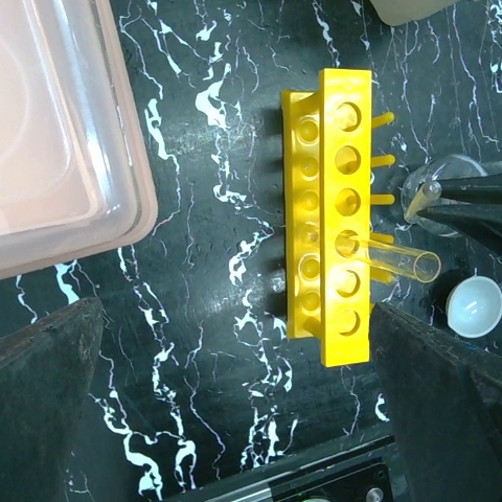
side offset from the gripper to the beige bin located at column 16, row 192 (centimetres; use signs: + is right): -17.2
the beige bin located at column 16, row 192 forward offset from the fingertips along the gripper's axis (centimetres): 17.9
